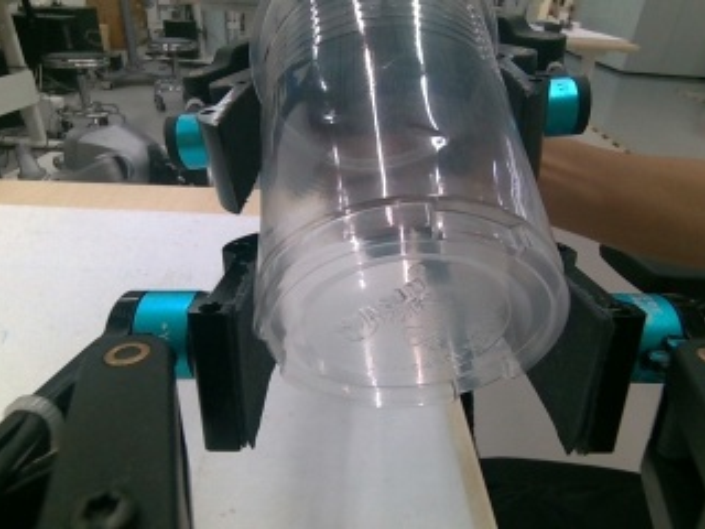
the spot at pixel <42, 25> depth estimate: 128.5 in
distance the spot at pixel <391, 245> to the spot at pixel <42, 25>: 164.6 in
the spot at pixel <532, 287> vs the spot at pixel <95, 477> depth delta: 1.2 in
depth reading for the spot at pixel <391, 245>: 3.0 in
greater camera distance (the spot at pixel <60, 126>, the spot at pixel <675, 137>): the spot at pixel <675, 137>
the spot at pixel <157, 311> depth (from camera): 3.5 in
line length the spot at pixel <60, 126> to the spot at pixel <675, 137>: 152.1 in
